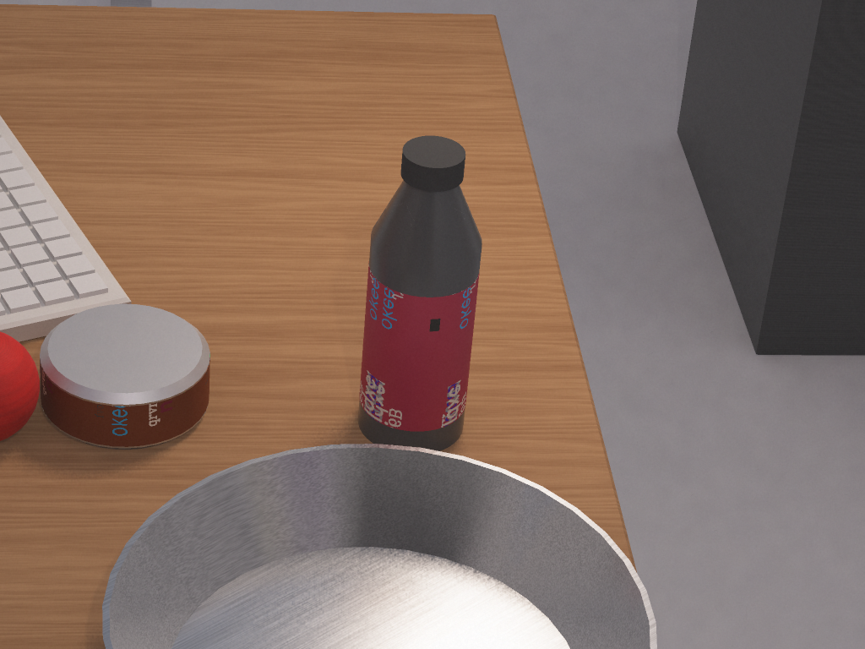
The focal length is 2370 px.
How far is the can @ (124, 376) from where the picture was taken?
Approximately 3.8 feet.
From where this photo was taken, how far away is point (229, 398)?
The depth is 4.0 feet.
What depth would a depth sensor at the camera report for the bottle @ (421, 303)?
The camera is 3.7 feet from the bottle @ (421, 303).
